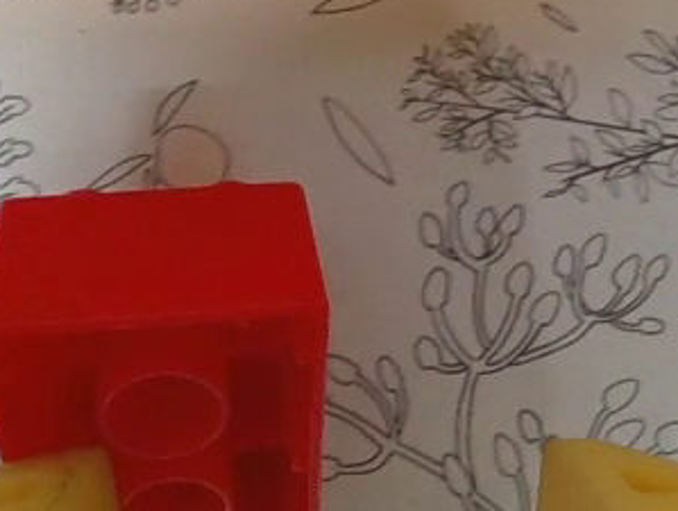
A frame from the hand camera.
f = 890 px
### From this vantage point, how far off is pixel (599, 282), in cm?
12.1 cm

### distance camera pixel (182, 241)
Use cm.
8.9 cm

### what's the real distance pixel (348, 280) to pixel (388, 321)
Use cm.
0.8 cm

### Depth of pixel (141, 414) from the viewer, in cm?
8.9 cm

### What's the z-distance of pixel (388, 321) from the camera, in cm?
11.7 cm

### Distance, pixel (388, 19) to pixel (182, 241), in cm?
4.6 cm

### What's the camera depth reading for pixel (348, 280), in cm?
11.6 cm

